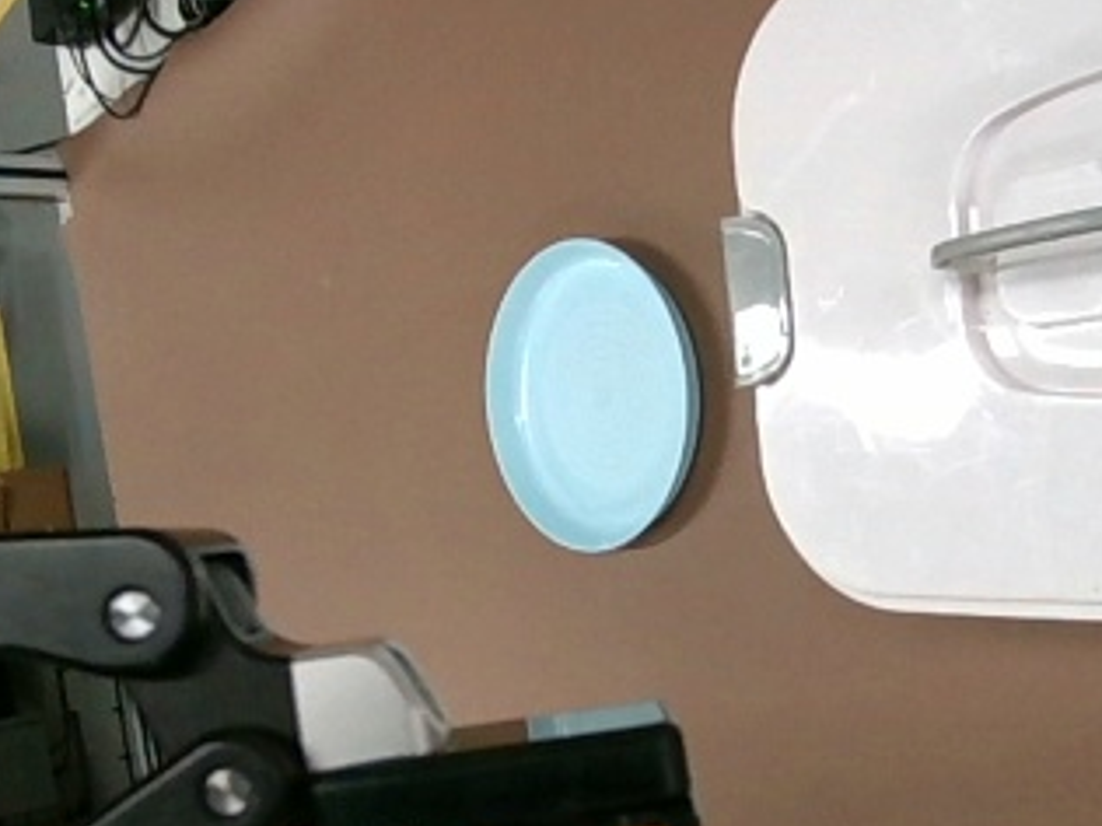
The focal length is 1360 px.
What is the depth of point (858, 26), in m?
0.47
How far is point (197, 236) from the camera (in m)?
1.16
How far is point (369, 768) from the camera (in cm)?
11.7
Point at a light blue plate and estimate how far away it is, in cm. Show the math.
Pixel: (592, 365)
Edges: (592, 243), (592, 551)
Apparent size = 551 - 243 = 308 px
True size ~ 18.0 cm
Depth = focal length * true size / apparent size = 1360 * 18.0 / 308 = 79.5 cm
